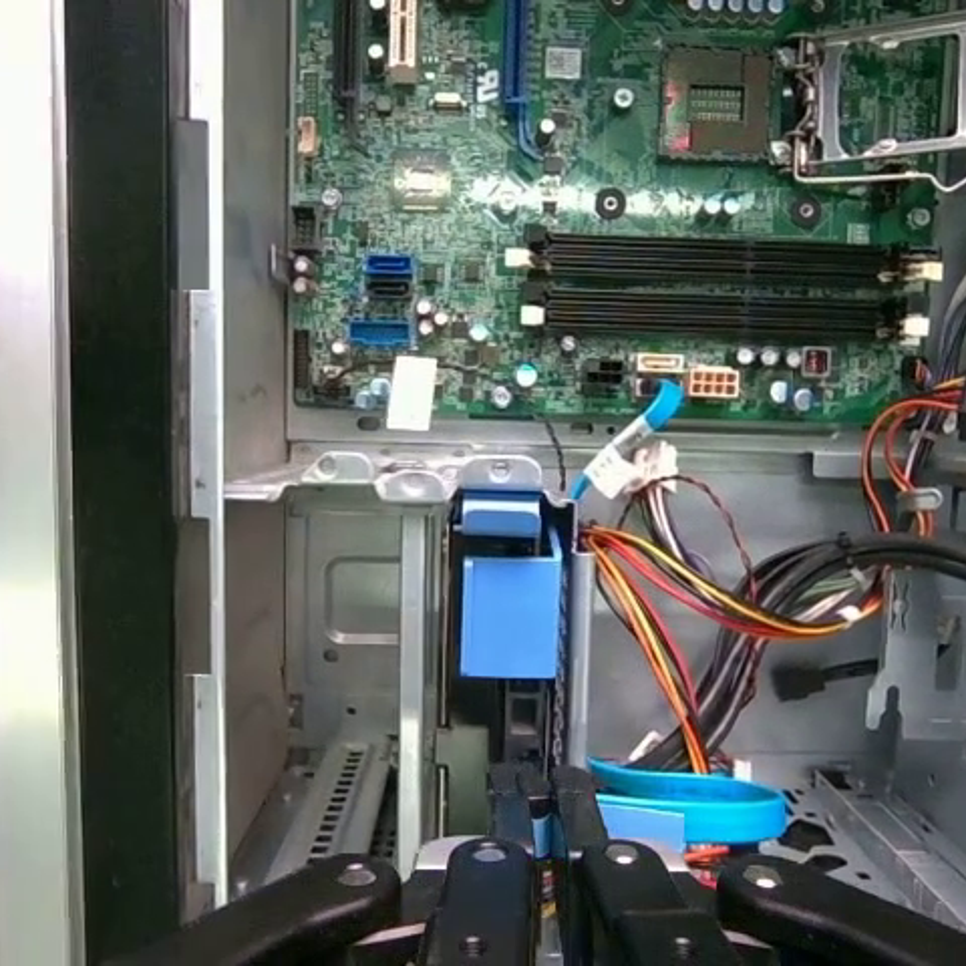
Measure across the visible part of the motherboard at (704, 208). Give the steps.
Actual size ~ 24.3 cm
Endpoints: (292, 201), (931, 213)
Size in pixels = sqrt((931 - 292)**2 + (213 - 201)**2) = 639 px
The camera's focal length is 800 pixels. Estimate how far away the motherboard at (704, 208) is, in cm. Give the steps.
Depth = focal length * actual size / size in pixels = 800 * 24.3 / 639 = 30.4 cm
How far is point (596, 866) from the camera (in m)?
0.11
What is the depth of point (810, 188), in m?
0.30
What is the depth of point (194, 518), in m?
0.16
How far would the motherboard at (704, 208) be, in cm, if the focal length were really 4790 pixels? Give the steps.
Depth = focal length * actual size / size in pixels = 4790 * 24.3 / 639 = 182.2 cm
